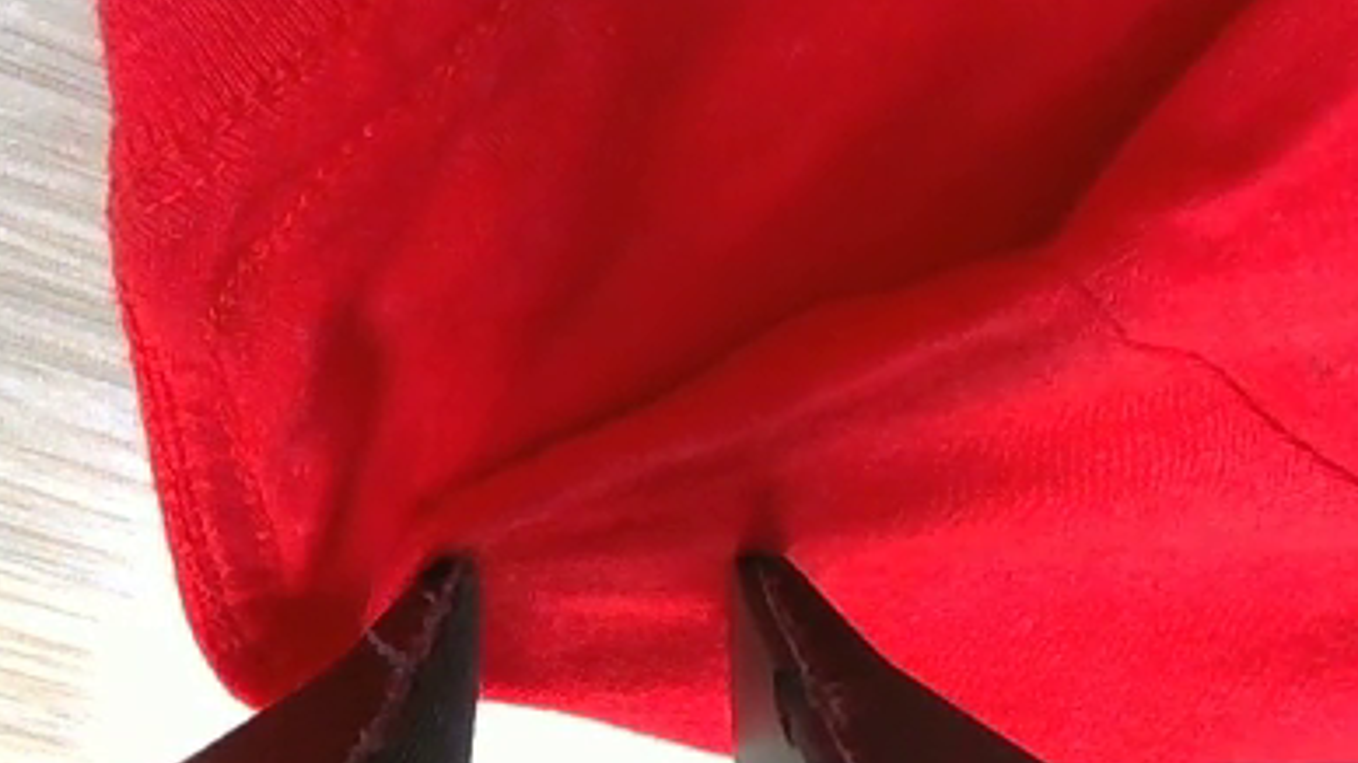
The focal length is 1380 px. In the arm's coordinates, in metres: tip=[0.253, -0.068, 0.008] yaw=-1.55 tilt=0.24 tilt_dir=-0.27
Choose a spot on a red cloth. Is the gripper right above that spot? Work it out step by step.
Red cloth: at (1041, 96)
Where the gripper would land: (612, 578)
Gap right in the image ≈ 0.035 m
Gap up in the image ≈ 0.056 m
Image right, in the arm's axes = (cos(yaw), sin(yaw)) = (cos(-1.55), sin(-1.55)) = (0.021, -1.000)
Image up, in the arm's axes = (-sin(yaw), cos(yaw)) = (1.000, 0.021)
Move = gap right · image right + gap up · image up = 0.035 · (0.021, -1.000) + 0.056 · (1.000, 0.021) = (0.057, -0.034) m
Goal = tip + move = (0.253, -0.068) + (0.057, -0.034) = (0.310, -0.102) m
Length of the move = √(0.057² + (-0.034)²) = 0.066 m
Lined up (within 0.02 m)? 0.066 ≥ 0.02, so no
